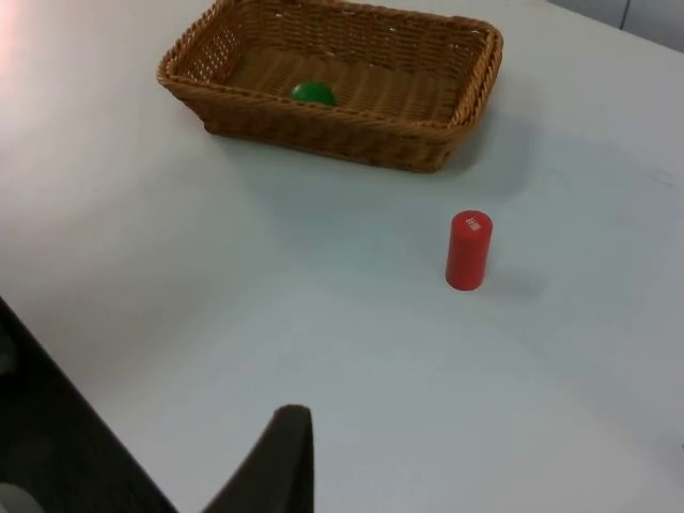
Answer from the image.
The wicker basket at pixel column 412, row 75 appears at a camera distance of 27 inches.
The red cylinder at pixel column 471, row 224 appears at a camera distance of 18 inches.
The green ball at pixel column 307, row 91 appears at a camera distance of 23 inches.
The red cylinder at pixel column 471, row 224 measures 1 inch across.
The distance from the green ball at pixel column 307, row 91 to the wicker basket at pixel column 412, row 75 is 5 inches.
